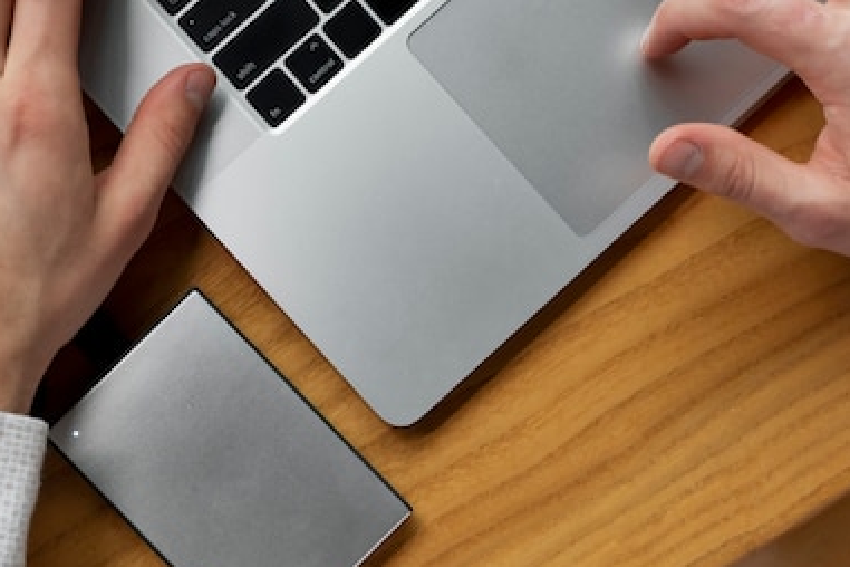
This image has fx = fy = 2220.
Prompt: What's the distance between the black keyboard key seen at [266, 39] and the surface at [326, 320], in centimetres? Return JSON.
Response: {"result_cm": 10.7}

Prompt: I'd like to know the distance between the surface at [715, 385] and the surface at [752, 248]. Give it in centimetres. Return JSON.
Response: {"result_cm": 5.5}

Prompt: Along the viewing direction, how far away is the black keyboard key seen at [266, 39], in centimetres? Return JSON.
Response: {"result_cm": 82.5}

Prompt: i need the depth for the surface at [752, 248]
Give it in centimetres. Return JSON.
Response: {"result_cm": 84.1}

